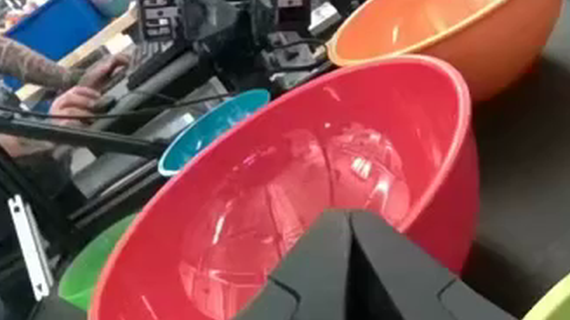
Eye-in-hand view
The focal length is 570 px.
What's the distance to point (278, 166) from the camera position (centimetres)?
41.6 cm.
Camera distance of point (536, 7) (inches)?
16.5 in.
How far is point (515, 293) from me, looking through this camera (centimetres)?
31.6 cm.
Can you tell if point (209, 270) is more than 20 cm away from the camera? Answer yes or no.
Yes.
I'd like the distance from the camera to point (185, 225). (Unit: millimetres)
404 mm.
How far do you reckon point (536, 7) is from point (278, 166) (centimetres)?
22.6 cm.
